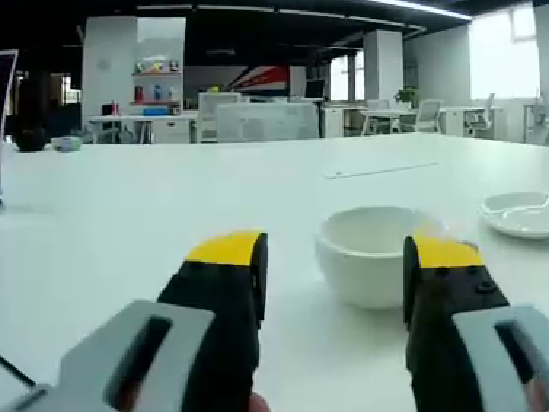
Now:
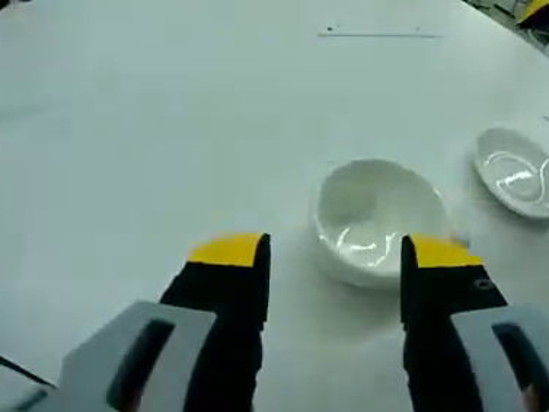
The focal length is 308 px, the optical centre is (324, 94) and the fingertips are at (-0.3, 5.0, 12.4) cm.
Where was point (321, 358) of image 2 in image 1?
[331, 374]
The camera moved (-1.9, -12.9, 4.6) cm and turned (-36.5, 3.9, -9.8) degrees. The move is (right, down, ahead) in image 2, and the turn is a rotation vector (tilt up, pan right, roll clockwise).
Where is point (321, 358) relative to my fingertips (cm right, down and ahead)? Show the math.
Match in image 1: (331, 374)
Lens distortion: too large to triangulate
Depth ~ 15.4 cm
Right of the camera ~ -0.2 cm
Down from the camera ~ 18.3 cm
Offset = (right, down, depth) - fingertips = (-0.2, 18.3, 15.4) - (-0.3, 5.0, 12.4) = (0.1, 13.3, 3.0) cm
Is that point where the fingertips would close? no
